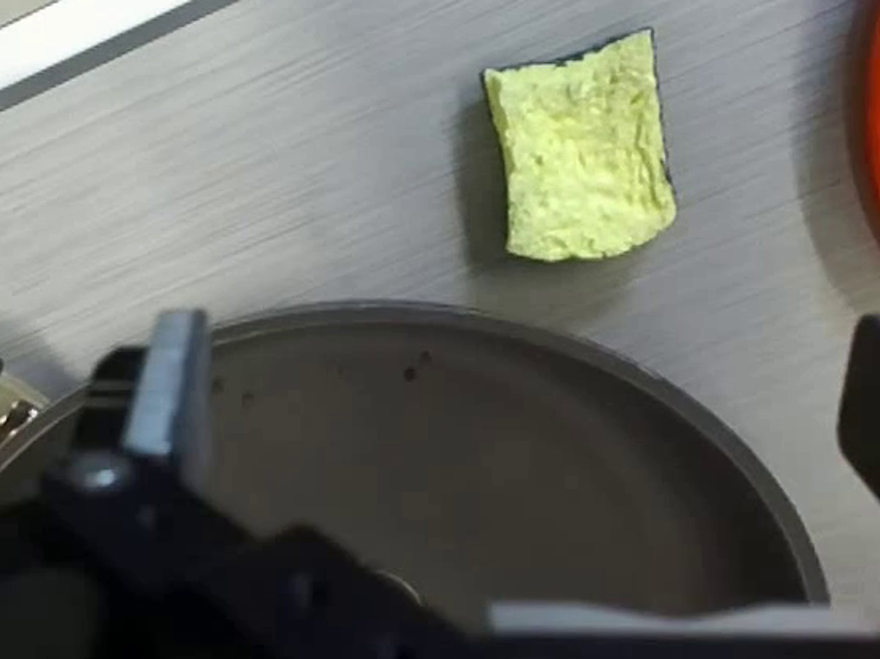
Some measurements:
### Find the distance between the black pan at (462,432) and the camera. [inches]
16.2

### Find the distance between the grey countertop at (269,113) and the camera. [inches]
14.6

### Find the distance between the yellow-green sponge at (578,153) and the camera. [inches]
14.3

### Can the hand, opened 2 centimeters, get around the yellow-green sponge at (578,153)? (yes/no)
No

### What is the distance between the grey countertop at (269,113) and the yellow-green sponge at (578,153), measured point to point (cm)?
9.8

